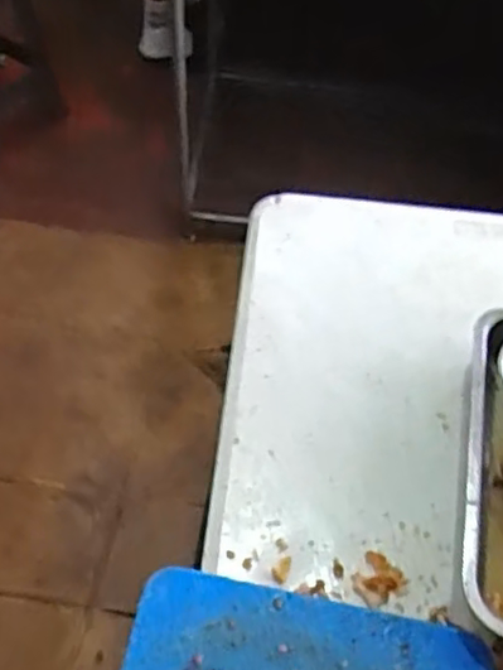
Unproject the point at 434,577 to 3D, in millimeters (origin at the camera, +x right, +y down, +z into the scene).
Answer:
(165, 218, 725)

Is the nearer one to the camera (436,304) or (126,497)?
(436,304)

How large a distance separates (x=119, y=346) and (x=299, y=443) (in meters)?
0.993

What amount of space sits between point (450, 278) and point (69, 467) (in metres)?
0.880

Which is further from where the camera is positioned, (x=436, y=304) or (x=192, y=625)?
(x=436, y=304)

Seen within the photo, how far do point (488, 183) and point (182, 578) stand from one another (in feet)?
4.687

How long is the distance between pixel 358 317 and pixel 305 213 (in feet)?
0.548

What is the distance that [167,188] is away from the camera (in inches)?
79.66

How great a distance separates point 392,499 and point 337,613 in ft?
0.425

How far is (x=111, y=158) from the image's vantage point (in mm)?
2012

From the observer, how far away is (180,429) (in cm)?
150.7

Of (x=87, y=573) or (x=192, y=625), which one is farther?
(x=87, y=573)

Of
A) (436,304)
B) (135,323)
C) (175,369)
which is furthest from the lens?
(135,323)

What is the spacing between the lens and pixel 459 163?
1.831m

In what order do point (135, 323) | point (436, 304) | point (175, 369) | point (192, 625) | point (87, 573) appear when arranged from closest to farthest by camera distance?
point (192, 625), point (436, 304), point (87, 573), point (175, 369), point (135, 323)

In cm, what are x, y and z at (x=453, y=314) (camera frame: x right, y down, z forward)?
(22.9, -2.3, 89.3)

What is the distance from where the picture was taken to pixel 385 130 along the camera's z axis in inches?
78.33

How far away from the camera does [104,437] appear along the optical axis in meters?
1.534

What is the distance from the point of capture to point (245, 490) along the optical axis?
0.759 meters

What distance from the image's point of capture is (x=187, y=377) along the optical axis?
154.4 centimetres

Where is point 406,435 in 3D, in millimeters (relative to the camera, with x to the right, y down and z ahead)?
(156, 101, 802)

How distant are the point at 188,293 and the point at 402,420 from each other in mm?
1030

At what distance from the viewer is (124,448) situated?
4.962ft
